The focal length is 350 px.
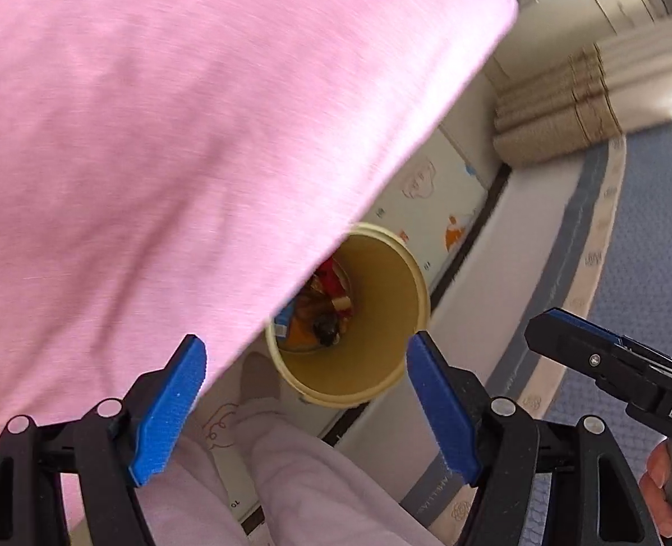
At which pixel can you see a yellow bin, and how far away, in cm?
(381, 370), 57.3 cm

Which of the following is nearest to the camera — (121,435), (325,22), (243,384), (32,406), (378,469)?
(121,435)

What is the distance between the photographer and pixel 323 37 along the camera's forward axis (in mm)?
218

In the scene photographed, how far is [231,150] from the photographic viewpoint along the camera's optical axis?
7.75 inches

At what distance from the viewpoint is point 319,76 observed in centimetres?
21.8

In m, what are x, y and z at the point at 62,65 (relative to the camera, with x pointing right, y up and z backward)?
(-0.184, 0.140, -0.148)

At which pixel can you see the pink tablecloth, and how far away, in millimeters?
[171, 101], 182 millimeters

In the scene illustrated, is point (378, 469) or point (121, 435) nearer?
point (121, 435)

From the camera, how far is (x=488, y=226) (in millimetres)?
897

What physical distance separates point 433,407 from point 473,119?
3.611 feet

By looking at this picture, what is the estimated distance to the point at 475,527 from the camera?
45mm

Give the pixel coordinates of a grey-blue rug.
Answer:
(642, 241)

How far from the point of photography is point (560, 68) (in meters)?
0.70

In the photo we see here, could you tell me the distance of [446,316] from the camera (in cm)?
80.1

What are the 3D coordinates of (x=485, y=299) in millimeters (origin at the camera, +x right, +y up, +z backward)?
(340, -63, -735)

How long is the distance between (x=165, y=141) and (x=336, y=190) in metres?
0.12

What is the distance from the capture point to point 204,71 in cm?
18.9

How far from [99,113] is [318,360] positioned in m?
0.60

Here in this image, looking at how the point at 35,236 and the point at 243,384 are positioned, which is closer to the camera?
the point at 35,236

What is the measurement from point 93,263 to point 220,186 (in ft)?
0.30
